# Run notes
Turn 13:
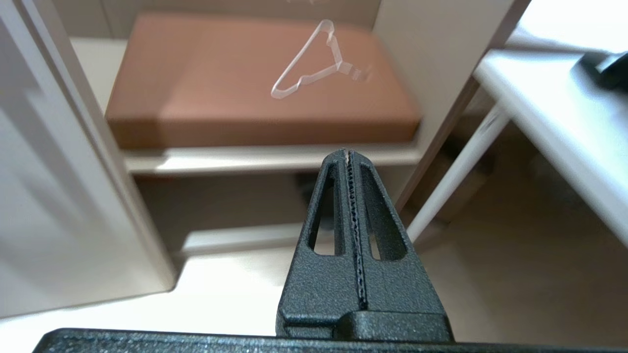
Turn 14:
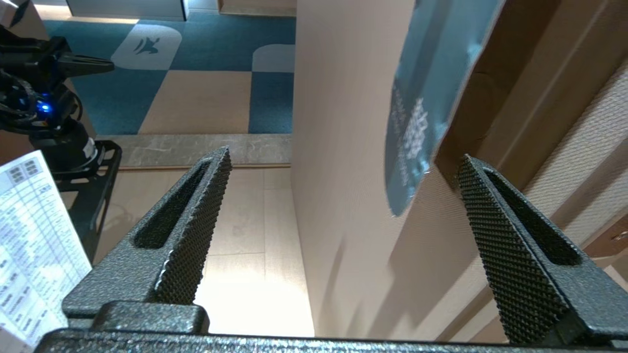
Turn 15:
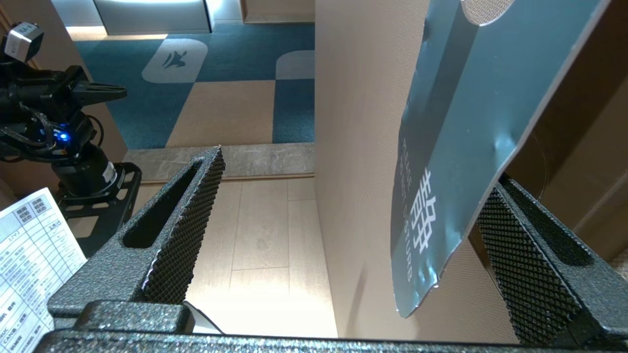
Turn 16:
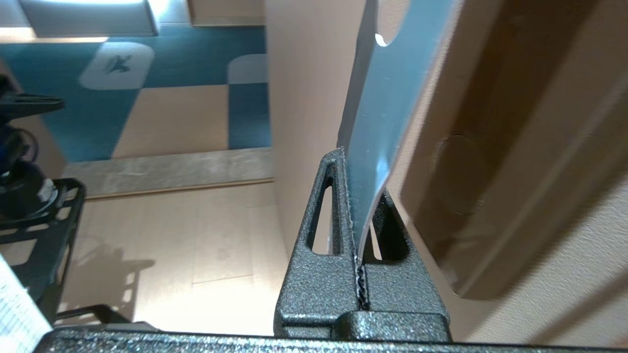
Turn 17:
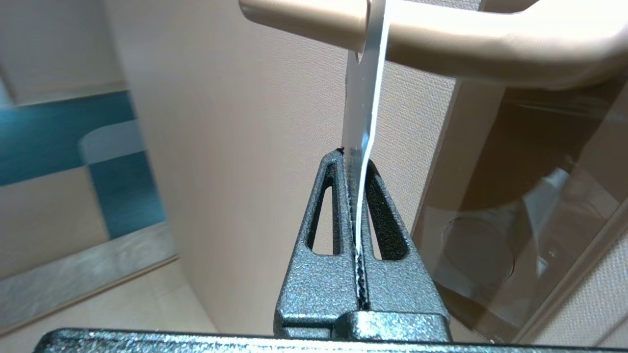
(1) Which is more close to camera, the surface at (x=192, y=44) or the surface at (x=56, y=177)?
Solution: The surface at (x=192, y=44)
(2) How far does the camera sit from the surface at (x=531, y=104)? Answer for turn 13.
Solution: 46.9 cm
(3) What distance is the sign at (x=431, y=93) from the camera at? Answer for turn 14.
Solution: 12.8 cm
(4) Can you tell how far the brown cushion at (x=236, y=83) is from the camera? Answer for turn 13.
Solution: 71.9 cm
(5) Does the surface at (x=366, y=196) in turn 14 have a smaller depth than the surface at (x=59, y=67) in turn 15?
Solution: Yes
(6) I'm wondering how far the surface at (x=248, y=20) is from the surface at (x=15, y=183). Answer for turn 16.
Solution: 290.5 cm
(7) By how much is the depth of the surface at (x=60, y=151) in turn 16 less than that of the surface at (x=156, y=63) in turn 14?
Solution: 68.0 cm
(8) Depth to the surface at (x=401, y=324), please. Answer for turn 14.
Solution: 30.5 cm
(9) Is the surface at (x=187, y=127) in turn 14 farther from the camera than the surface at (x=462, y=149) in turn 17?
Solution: Yes
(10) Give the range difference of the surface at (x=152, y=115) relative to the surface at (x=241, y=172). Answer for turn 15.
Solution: 40.8 cm
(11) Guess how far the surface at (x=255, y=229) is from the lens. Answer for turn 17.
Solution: 42.8 cm
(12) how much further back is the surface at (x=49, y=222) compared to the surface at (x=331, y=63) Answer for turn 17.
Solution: 123.9 cm
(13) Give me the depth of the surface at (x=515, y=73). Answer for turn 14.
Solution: 13.9 cm
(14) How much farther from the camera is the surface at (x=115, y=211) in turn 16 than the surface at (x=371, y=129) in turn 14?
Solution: 94.1 cm
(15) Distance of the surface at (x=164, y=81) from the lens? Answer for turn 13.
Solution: 68.5 cm
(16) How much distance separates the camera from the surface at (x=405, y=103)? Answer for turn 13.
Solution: 78.2 cm
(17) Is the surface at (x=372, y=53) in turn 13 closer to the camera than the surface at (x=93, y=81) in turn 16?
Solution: Yes
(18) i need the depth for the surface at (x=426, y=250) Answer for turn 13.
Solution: 112.6 cm
